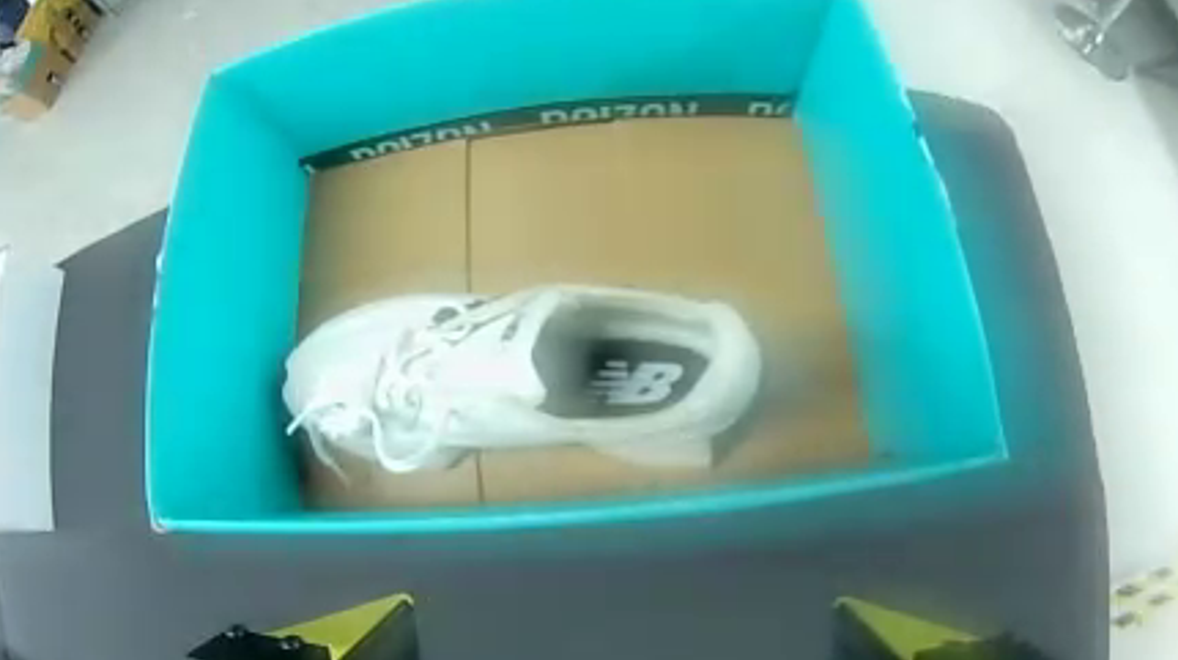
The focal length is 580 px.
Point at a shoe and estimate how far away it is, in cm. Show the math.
Pixel: (409, 384)
Edge pixels: (520, 294), (523, 445)
Apparent size = √((523 - 520)² + (445 - 294)²) = 151 px
True size ≈ 7.1 cm
Depth = focal length · true size / apparent size = 580 · 7.1 / 151 = 27.3 cm
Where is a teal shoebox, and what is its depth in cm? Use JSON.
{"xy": [584, 47], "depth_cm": 31.8}
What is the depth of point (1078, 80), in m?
0.468
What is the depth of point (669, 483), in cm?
35.9
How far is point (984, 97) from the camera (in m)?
0.445
